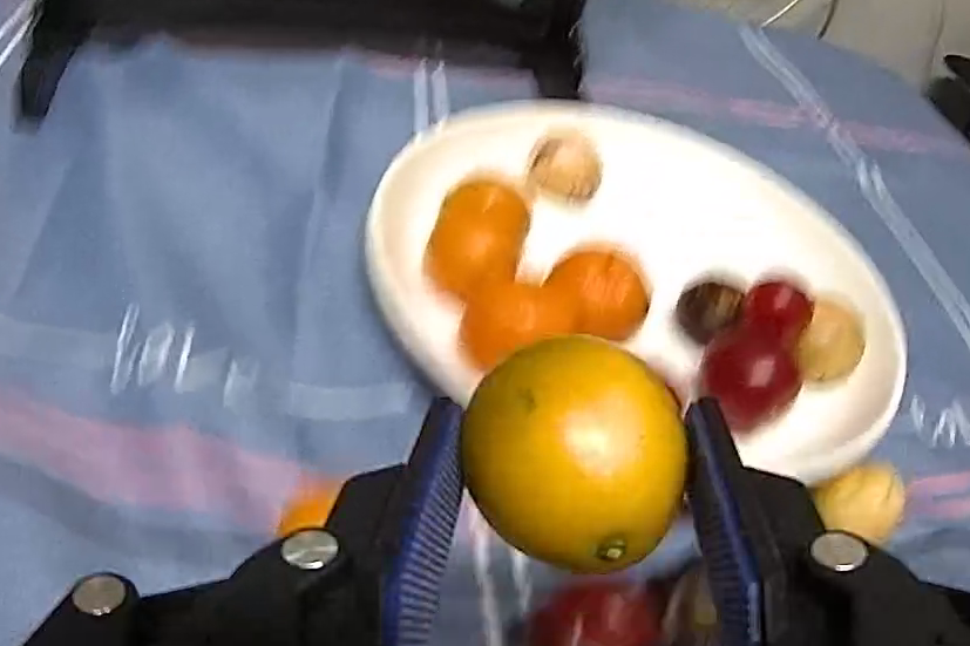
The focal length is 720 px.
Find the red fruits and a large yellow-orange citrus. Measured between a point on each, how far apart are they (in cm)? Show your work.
Red fruits: at (754, 361), depth ≈ 26.9 cm
Large yellow-orange citrus: at (575, 469), depth ≈ 10.4 cm
Offset in the image plane ≈ 7.2 cm
Depth offset = 26.9 − 10.4 = 16.5 cm
Distance = √(offset in the image plane² + depth offset²) = √(7.2² + 16.5²) = 18.0 cm
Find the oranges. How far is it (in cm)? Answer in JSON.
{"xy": [531, 291], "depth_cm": 26.4}
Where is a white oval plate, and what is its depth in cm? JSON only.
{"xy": [397, 238], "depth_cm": 29.8}
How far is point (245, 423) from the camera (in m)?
0.227
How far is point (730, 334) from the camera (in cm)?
28.2
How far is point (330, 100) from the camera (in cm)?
40.4
